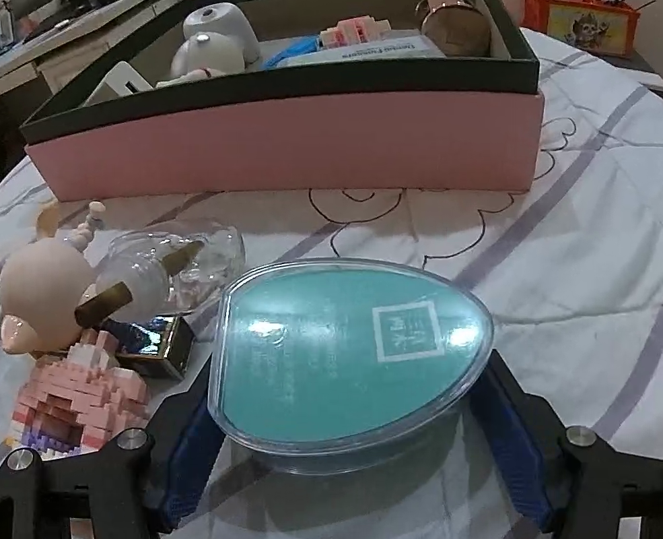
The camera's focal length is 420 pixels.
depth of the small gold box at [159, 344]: 13 cm.
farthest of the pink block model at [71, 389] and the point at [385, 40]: The point at [385, 40].
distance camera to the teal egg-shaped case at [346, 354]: 9 cm.
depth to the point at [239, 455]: 11 cm.
